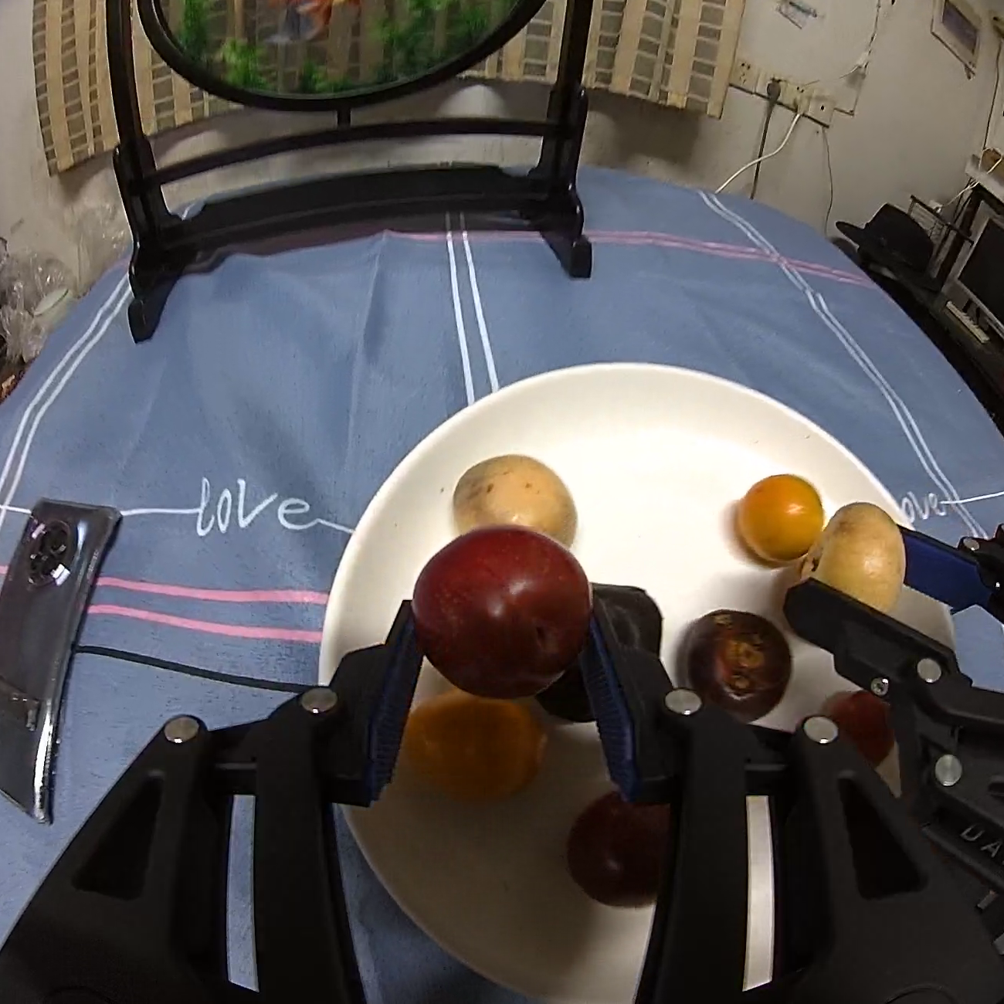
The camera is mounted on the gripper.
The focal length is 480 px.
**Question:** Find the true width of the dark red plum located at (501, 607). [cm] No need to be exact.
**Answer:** 4 centimeters

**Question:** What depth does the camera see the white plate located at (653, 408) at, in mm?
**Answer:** 206 millimeters

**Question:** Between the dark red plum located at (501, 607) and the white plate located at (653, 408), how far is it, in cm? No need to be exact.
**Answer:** 15 centimeters

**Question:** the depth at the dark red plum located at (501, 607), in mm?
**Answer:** 93 millimeters

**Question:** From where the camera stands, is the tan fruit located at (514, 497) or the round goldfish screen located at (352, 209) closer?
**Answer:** the tan fruit

